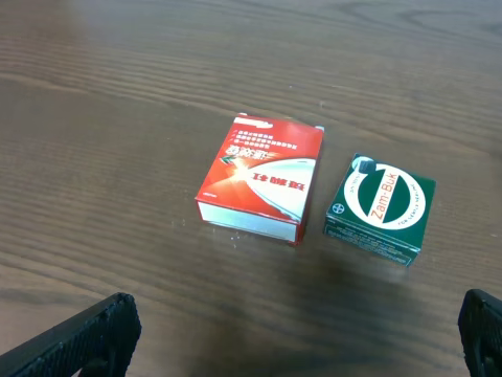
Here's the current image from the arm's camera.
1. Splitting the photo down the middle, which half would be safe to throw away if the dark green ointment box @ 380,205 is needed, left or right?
left
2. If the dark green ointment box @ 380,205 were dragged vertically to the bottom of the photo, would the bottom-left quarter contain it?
no
